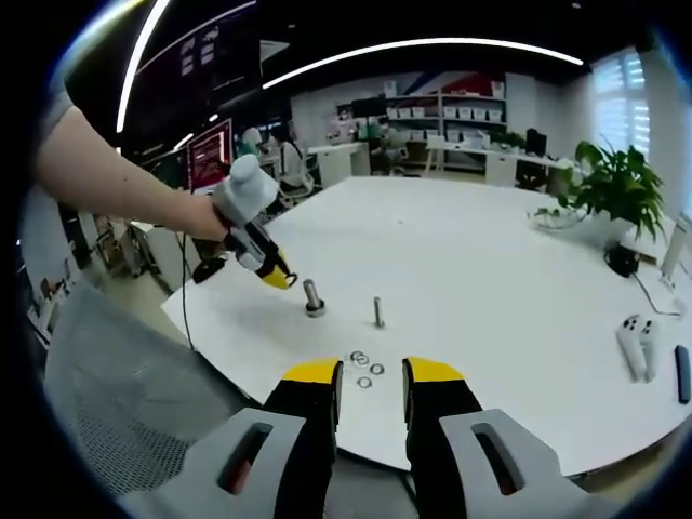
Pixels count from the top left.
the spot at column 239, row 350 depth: 33 cm
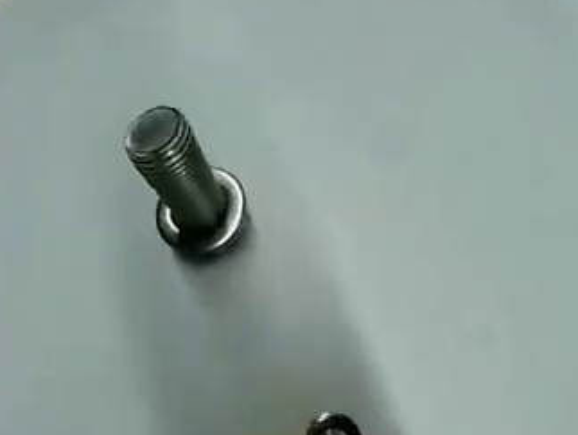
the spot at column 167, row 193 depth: 12 cm
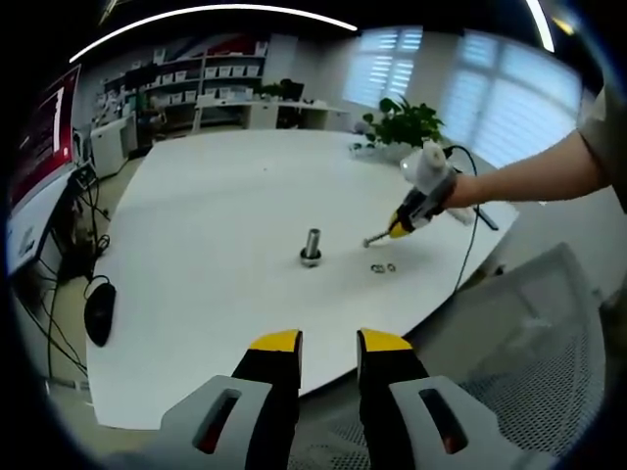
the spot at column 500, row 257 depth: 146 cm
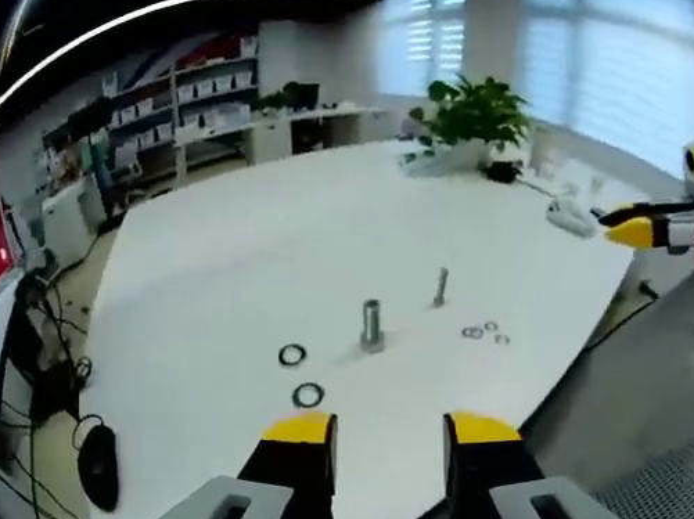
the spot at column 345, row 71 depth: 434 cm
